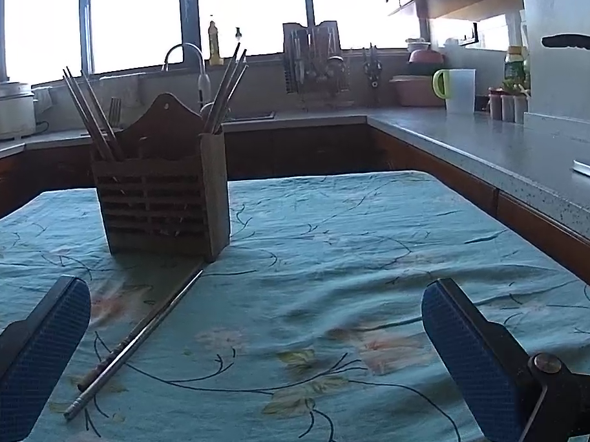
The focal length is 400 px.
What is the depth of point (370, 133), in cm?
137.9
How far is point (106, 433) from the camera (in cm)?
17.9
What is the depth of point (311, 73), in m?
1.740
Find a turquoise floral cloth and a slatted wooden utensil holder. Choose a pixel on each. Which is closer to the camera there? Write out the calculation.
Turquoise floral cloth: pixel (290, 415), depth ≈ 19.5 cm
Slatted wooden utensil holder: pixel (161, 199), depth ≈ 42.7 cm
Compare the depths: 19.5 < 42.7
Answer: turquoise floral cloth
